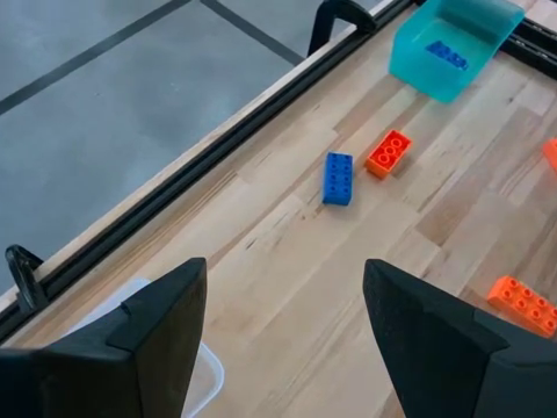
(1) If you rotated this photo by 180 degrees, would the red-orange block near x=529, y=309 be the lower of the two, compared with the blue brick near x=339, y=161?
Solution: no
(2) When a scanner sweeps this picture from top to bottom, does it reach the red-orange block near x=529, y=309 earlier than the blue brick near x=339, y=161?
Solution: no
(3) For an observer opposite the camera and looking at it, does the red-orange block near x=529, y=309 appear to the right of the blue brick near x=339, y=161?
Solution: no
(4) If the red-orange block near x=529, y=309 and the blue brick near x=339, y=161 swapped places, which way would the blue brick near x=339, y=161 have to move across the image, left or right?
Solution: right
